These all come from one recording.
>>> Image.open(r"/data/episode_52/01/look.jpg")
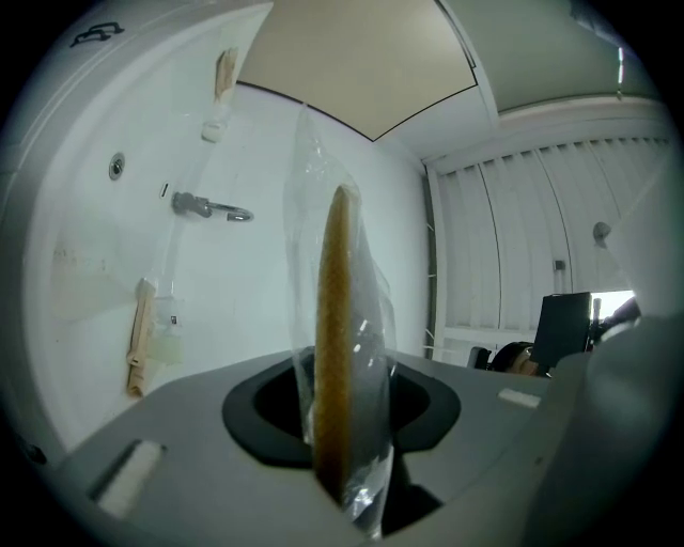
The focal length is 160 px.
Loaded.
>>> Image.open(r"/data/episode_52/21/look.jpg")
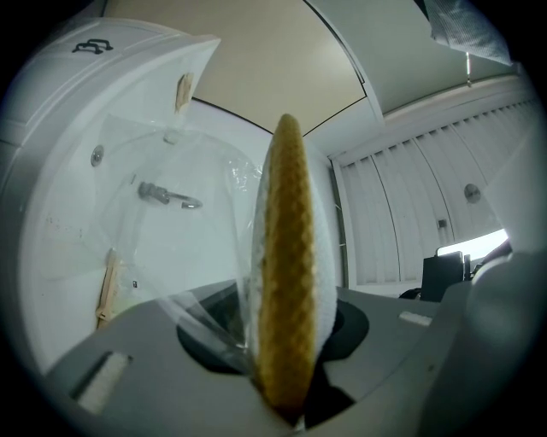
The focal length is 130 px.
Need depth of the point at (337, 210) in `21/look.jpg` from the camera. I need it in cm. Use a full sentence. The scene depth at the point at (337, 210) in `21/look.jpg` is 172.3 centimeters.
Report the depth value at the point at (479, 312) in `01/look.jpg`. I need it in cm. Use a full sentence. The point at (479, 312) in `01/look.jpg` has a depth from the camera of 122.4 centimeters.
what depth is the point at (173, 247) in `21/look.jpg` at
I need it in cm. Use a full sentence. The camera is separated from the point at (173, 247) in `21/look.jpg` by 45.0 centimeters.
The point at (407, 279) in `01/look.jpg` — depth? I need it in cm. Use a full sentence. Measured from the camera, the point at (407, 279) in `01/look.jpg` is 124.5 centimeters away.
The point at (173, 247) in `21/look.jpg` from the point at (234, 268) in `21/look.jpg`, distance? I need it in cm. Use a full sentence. The direct distance between the point at (173, 247) in `21/look.jpg` and the point at (234, 268) in `21/look.jpg` works out to 30.4 centimeters.
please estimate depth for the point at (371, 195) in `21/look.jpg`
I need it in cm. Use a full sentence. From where the picture was taken, the point at (371, 195) in `21/look.jpg` is about 148.7 centimeters away.
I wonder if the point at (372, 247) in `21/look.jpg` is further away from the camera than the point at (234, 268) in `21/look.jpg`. yes
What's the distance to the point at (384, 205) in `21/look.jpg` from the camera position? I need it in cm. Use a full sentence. The camera's distance to the point at (384, 205) in `21/look.jpg` comes out to 133.9 centimeters.
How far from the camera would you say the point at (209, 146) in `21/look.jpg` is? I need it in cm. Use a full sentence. The point at (209, 146) in `21/look.jpg` lies at roughly 65.9 centimeters from the camera.
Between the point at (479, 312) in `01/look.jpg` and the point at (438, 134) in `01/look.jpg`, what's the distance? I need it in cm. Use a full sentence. The actual distance between the point at (479, 312) in `01/look.jpg` and the point at (438, 134) in `01/look.jpg` is close to 177.8 centimeters.
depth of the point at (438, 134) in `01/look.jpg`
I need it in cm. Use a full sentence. Along the camera's viewing axis, the point at (438, 134) in `01/look.jpg` is 115.8 centimeters out.
